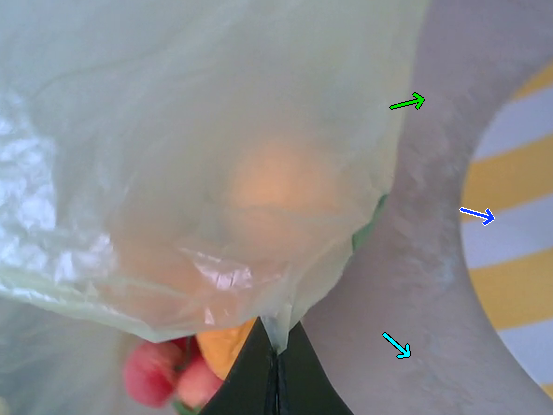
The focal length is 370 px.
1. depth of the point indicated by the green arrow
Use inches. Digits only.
11.2
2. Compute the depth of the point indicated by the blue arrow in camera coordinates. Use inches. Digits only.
8.8
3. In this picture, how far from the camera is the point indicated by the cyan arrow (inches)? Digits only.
9.1
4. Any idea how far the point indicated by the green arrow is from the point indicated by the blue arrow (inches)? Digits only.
4.3
